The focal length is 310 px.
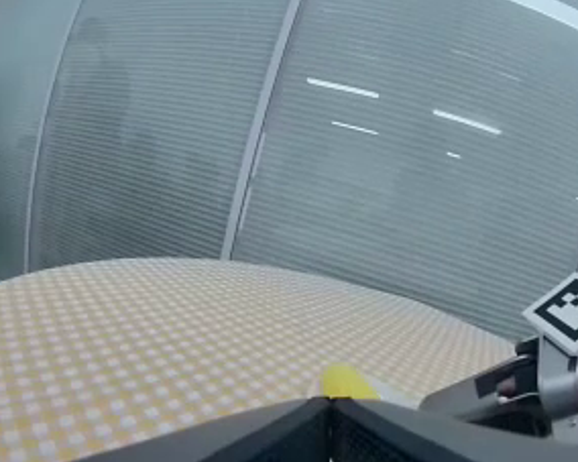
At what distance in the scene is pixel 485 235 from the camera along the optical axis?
0.754 meters

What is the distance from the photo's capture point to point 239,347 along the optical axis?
34.5 cm

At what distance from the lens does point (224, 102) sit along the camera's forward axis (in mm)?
936

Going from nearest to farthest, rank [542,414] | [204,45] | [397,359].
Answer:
[542,414] → [397,359] → [204,45]

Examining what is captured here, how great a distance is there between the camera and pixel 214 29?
3.061 ft

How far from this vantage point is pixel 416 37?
0.771 meters

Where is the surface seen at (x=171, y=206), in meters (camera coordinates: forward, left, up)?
(1.007, 0.392, 0.084)

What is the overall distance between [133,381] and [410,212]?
0.763 meters

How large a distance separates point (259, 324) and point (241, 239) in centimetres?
55.4

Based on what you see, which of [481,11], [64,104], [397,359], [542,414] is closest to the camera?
[542,414]

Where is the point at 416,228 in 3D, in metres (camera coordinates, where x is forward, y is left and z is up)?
(0.807, -0.352, 0.008)

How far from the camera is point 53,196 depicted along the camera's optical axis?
1.170 meters

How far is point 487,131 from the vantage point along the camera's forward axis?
0.736 metres

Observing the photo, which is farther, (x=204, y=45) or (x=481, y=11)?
(x=204, y=45)

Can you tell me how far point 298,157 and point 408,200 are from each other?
1.106 feet

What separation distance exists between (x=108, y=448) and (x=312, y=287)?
50.3 centimetres

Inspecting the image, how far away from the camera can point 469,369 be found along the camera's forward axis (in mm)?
394

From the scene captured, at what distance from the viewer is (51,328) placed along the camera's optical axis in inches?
10.67

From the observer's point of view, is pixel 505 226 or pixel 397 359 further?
pixel 505 226

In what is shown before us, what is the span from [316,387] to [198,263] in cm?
39.4

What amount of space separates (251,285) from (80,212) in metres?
0.967

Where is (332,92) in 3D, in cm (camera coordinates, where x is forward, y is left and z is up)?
(84.7, -12.1, 40.3)

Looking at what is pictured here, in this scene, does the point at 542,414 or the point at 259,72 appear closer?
the point at 542,414
